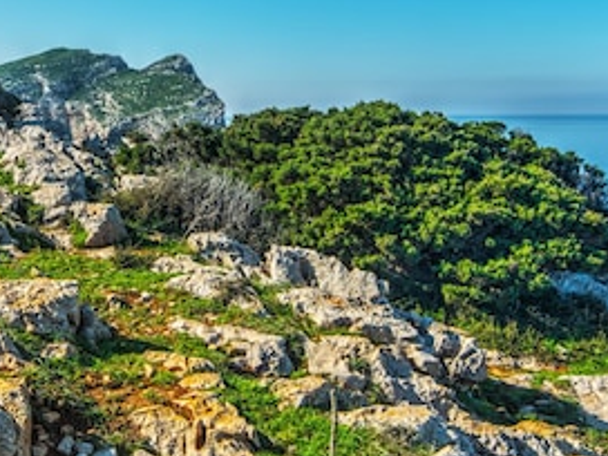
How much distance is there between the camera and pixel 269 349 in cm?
1122

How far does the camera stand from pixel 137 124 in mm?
42250

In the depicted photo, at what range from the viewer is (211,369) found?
10.2 meters

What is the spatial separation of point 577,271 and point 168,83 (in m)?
41.1

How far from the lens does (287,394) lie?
992 cm

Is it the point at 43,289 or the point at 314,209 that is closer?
the point at 43,289

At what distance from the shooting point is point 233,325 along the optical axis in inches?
478

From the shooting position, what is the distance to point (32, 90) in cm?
5751

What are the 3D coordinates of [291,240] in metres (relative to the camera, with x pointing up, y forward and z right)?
(-0.37, 23.58, -0.55)

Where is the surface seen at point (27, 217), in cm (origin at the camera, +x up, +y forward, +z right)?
(20, 1636, -727)

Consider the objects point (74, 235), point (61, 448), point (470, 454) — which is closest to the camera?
point (61, 448)

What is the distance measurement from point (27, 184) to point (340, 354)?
11.0 metres

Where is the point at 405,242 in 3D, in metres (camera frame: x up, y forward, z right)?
(-0.39, 24.12, 3.31)

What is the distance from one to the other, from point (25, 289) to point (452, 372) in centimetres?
934

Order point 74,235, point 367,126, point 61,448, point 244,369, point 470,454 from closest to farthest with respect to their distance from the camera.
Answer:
1. point 61,448
2. point 470,454
3. point 244,369
4. point 74,235
5. point 367,126

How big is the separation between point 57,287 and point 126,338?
4.76 feet

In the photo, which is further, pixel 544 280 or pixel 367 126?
pixel 367 126

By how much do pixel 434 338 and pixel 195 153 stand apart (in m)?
15.0

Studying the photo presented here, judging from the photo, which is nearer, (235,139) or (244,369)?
(244,369)

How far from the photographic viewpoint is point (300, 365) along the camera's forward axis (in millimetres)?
11625

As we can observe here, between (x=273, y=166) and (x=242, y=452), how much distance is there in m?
19.5

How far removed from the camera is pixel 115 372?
9608mm

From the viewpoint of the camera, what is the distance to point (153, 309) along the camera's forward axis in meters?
12.4
